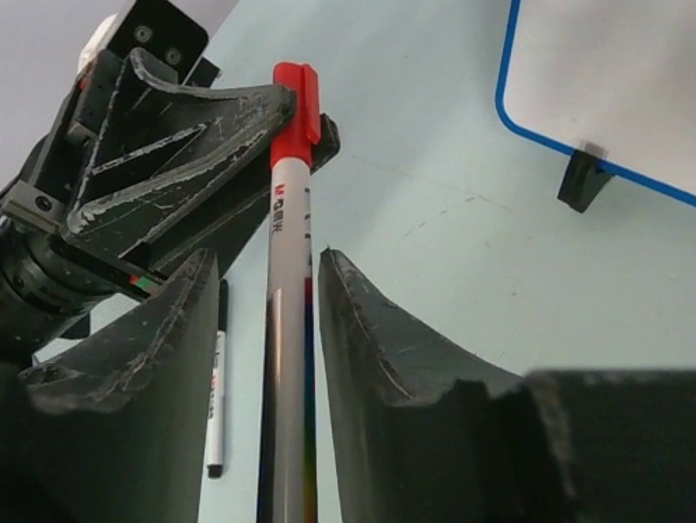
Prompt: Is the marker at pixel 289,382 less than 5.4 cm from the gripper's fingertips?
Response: yes

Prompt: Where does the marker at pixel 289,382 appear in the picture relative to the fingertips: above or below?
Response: below

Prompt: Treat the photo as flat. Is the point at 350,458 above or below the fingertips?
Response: below

